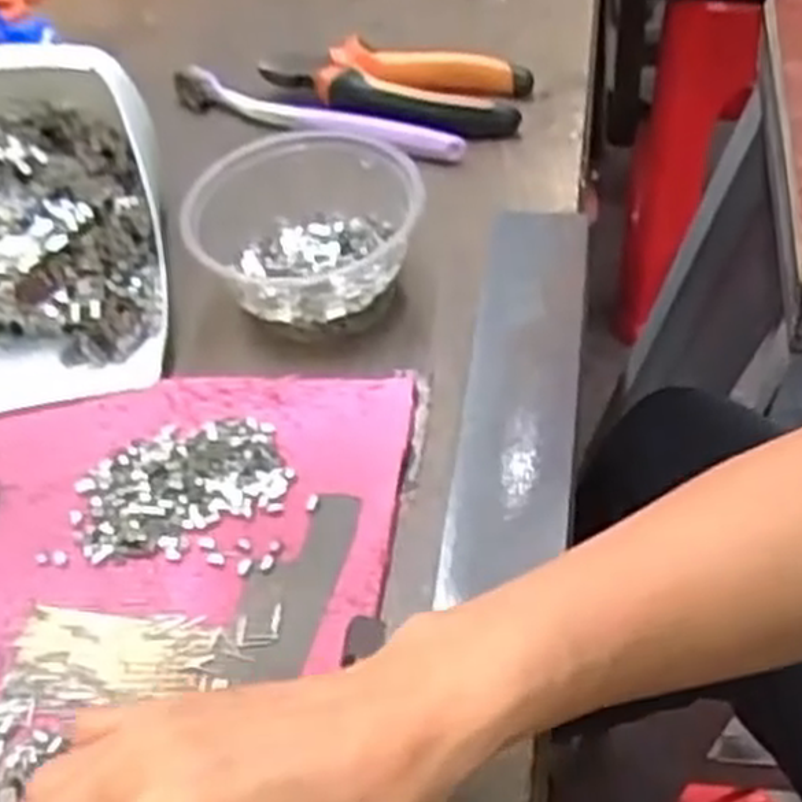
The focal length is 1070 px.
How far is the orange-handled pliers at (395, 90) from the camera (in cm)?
59.5
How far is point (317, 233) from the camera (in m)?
0.48
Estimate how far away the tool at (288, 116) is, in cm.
59.4
